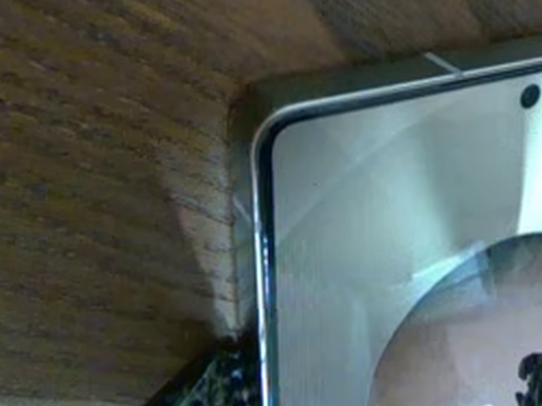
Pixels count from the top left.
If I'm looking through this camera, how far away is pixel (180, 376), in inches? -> 3.6 in.
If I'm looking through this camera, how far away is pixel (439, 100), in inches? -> 3.2 in.
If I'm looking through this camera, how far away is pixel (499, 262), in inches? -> 4.0 in.
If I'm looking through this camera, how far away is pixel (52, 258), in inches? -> 3.3 in.
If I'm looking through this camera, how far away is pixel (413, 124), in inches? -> 3.2 in.
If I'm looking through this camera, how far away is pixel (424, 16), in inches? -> 3.4 in.
